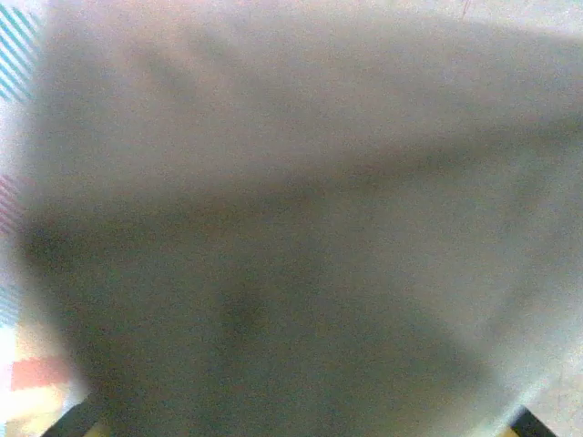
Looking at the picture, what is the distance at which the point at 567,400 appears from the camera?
158 mm

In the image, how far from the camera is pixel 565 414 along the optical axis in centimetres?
15.9

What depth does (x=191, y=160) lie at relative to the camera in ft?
0.46
